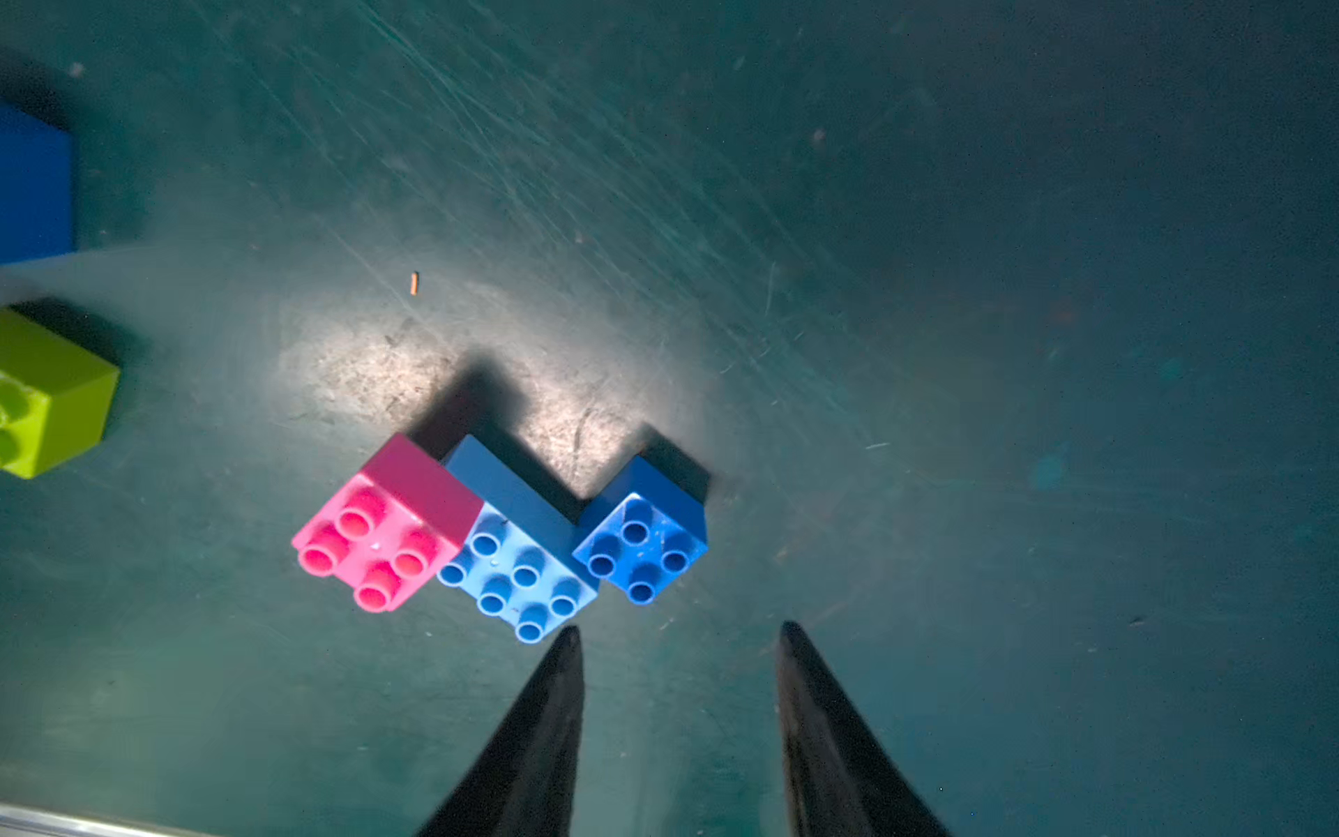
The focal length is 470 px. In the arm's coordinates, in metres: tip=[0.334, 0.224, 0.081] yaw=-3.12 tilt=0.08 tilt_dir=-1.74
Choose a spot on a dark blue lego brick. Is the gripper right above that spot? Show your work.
Dark blue lego brick: pixel (644, 524)
Going straight down, the gripper lands at: (680, 507)
Gap right in the image ~ -0.011 m
Gap up in the image ~ -0.002 m
Image right, in the arm's axes = (cos(yaw), sin(yaw)) = (cos(-3.12), sin(-3.12)) = (-1.000, -0.022)
Image up, in the arm's axes = (-sin(yaw), cos(yaw)) = (0.022, -1.000)
Move = gap right * image right + gap up * image up = -0.011 * (-1.000, -0.022) + (-0.002) * (0.022, -1.000) = (0.011, 0.002) m
Target = tip + move = (0.334, 0.224) + (0.011, 0.002) = (0.345, 0.226) m
Length of the move = sqrt(0.011**2 + 0.002**2) = 0.011 m
Lined up (within 0.02 m)? 0.011 < 0.02, so yes
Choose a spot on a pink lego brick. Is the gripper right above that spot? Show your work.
Pink lego brick: pixel (392, 527)
Going straight down, the gripper lands at: (680, 507)
Gap right in the image ~ -0.074 m
Gap up in the image ~ 0.012 m (as if seen from straight overhead; perspective puts the point's pixel below the landing spot)
Image right, in the arm's axes = (cos(yaw), sin(yaw)) = (cos(-3.12), sin(-3.12)) = (-1.000, -0.022)
Image up, in the arm's axes = (-sin(yaw), cos(yaw)) = (0.022, -1.000)
Move = gap right * image right + gap up * image up = -0.074 * (-1.000, -0.022) + 0.012 * (0.022, -1.000) = (0.074, -0.010) m
Target = tip + move = (0.334, 0.224) + (0.074, -0.010) = (0.408, 0.214) m
Length of the move = sqrt(0.074**2 + (-0.010)**2) = 0.075 m
Lined up (within 0.02 m)? 0.075 >= 0.02, so no
